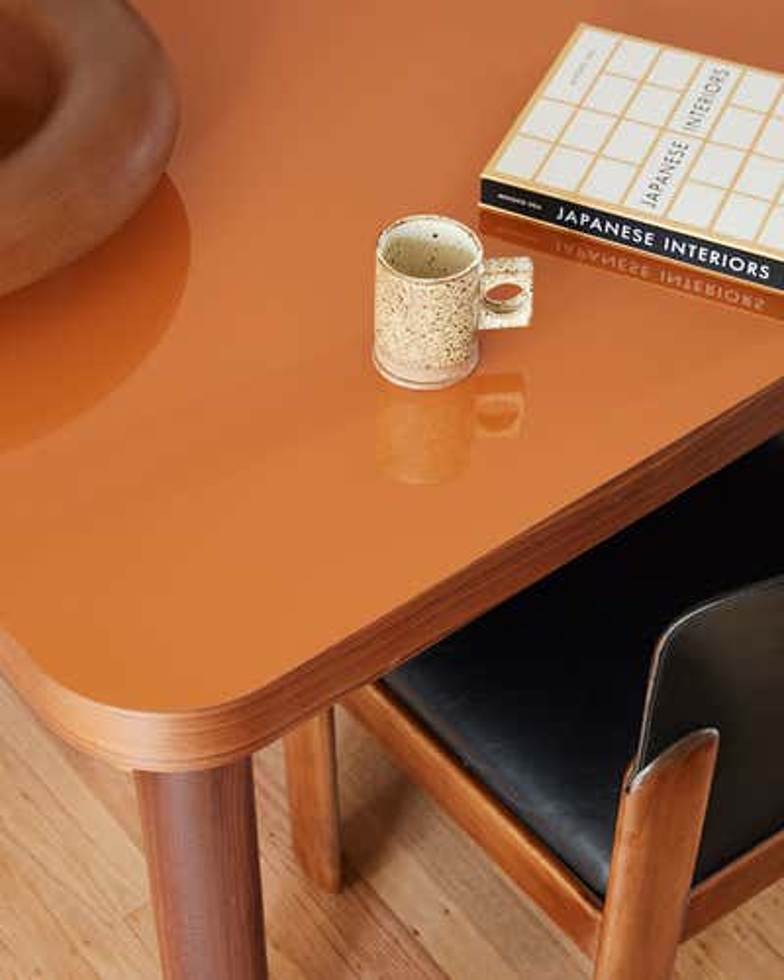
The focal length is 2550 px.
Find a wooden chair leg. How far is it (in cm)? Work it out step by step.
Position in the image: (314, 798)
Opposite edges: (310, 720), (326, 890)
Size in the image = √((326 - 310)² + (890 - 720)²) = 171 px
Real size ≈ 15.6 cm
Distance from the camera = focal length × real size / size in the image = 2550 × 15.6 / 171 = 232.6 cm
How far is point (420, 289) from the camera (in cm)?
176.5
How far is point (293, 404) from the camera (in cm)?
179.6
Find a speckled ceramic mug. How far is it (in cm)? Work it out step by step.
Position in the image: (441, 300)
Opposite edges: (406, 387), (469, 228)
Size in the image = √((469 - 406)² + (387 - 228)²) = 171 px
Real size ≈ 12.1 cm
Distance from the camera = focal length × real size / size in the image = 2550 × 12.1 / 171 = 180.4 cm
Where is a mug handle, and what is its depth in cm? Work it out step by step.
Position in the image: (506, 293)
Opposite edges: (500, 328), (514, 257)
Size in the image = √((514 - 500)² + (328 - 257)²) = 72 px
Real size ≈ 5.2 cm
Distance from the camera = focal length × real size / size in the image = 2550 × 5.2 / 72 = 184.2 cm
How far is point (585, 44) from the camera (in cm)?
206.6
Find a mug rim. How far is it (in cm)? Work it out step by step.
Position in the image: (430, 218)
Opposite edges: (377, 244), (483, 251)
Size in the image = √((483 - 377)² + (251 - 244)²) = 106 px
Real size ≈ 7.5 cm
Distance from the camera = focal length × real size / size in the image = 2550 × 7.5 / 106 = 180.4 cm
